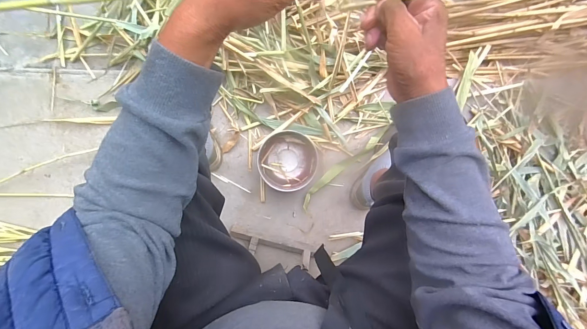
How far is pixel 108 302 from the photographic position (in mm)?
181

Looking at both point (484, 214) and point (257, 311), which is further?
point (257, 311)

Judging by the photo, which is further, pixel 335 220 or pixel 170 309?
pixel 335 220

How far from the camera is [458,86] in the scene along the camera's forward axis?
0.82 meters

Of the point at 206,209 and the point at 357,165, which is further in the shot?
the point at 357,165

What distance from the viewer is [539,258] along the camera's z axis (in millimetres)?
795

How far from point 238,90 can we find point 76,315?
661 millimetres

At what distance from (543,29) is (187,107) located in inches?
39.06

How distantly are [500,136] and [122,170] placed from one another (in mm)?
939

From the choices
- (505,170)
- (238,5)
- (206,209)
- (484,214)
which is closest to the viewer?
(238,5)

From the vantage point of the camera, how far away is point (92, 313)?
17.4 cm

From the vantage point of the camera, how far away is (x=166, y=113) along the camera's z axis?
9.35 inches

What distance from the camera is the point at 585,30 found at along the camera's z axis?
0.83 m

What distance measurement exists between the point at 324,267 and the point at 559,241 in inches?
29.59

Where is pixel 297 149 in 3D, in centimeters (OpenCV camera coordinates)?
(1.0, -4.5, 82.2)

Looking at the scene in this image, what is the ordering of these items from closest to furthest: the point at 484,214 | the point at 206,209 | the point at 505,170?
the point at 484,214 < the point at 206,209 < the point at 505,170

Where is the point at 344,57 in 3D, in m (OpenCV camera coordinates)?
(0.130, -0.279, 0.731)

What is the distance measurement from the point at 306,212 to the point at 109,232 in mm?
629

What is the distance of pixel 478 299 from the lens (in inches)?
10.22

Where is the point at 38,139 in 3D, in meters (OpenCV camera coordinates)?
(-0.731, -0.072, 0.803)

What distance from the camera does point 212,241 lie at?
41.1 cm

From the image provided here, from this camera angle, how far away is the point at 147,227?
264 millimetres

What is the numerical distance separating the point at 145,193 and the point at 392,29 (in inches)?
10.99
